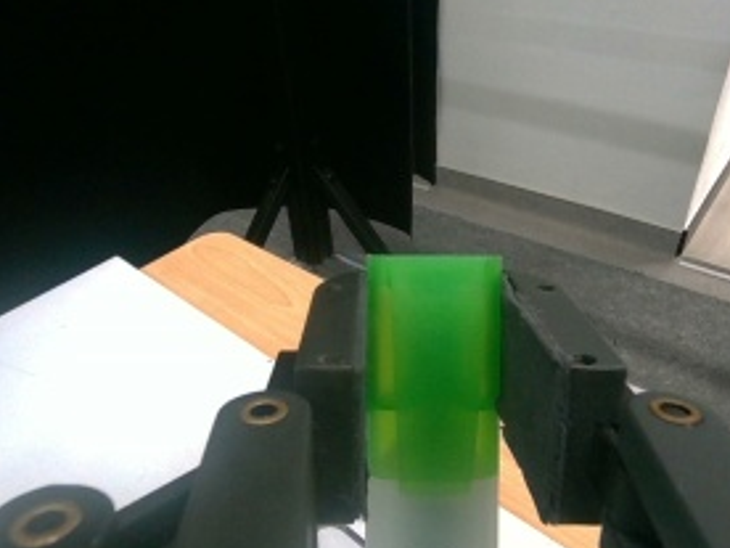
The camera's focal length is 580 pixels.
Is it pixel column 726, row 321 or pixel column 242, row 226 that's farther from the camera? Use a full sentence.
As for pixel column 726, row 321 and pixel column 242, row 226, the farther away is pixel column 242, row 226.

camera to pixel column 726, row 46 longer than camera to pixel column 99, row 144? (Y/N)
Y

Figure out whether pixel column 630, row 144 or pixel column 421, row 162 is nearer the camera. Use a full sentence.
Between pixel column 421, row 162 and pixel column 630, row 144, the one more in the foreground is pixel column 630, row 144.

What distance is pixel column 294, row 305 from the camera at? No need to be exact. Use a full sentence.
Relative to the camera, pixel column 294, row 305 sits at a depth of 0.5 m.

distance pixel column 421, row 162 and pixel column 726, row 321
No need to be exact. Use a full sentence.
The distance from pixel column 421, row 162 to pixel column 726, row 321 is 1.0 m.

